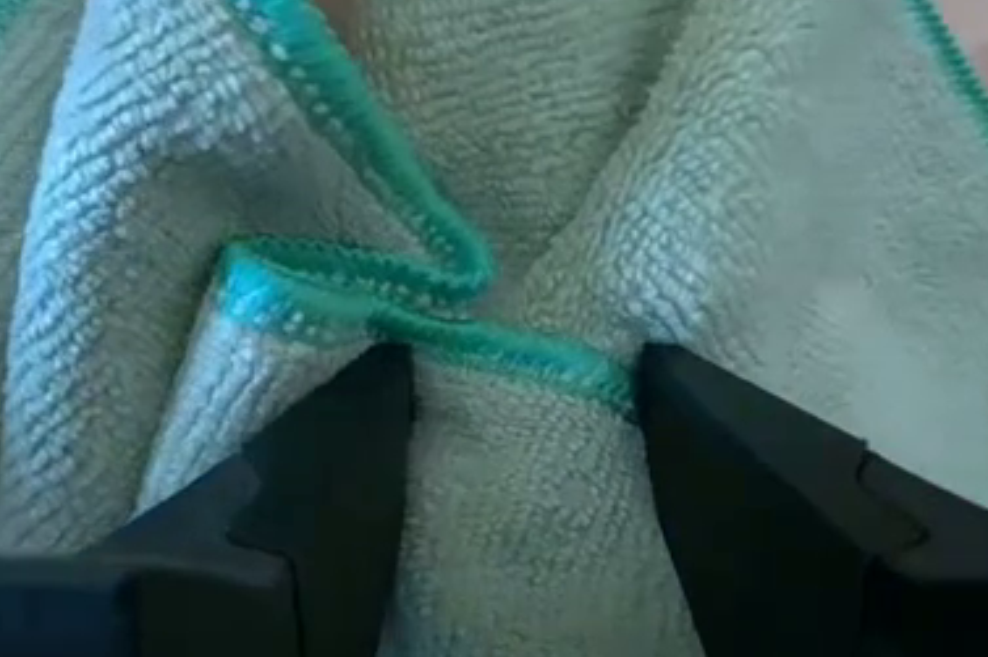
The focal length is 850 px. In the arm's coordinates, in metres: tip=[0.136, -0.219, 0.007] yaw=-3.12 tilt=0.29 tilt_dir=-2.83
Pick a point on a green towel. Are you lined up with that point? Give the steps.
Green towel: at (507, 438)
Going straight down, the gripper lands at: (526, 378)
Error right in the image ≈ -0.005 m
Error up in the image ≈ -0.003 m
Image right, in the arm's axes = (cos(yaw), sin(yaw)) = (cos(-3.12), sin(-3.12)) = (-1.000, -0.022)
Image up, in the arm's axes = (-sin(yaw), cos(yaw)) = (0.022, -1.000)
Move = error right × image right + error up × image up = -0.005 × (-1.000, -0.022) + (-0.003) × (0.022, -1.000) = (0.005, 0.003) m
Goal = tip + move = (0.136, -0.219) + (0.005, 0.003) = (0.141, -0.216) m
Distance to move = √(0.005² + 0.003²) = 0.006 m
Lined up (within 0.02 m)? 0.006 < 0.02, so yes
